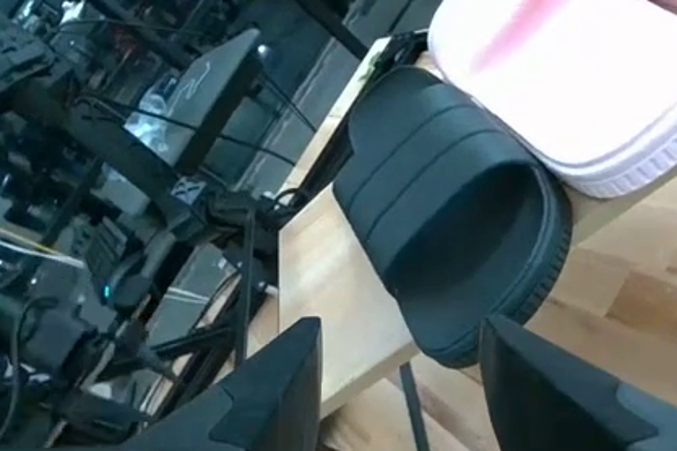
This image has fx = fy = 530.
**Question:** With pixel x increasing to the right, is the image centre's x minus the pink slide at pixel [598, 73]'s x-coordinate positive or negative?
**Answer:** negative

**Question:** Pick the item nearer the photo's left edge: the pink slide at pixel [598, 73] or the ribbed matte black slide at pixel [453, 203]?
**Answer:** the ribbed matte black slide

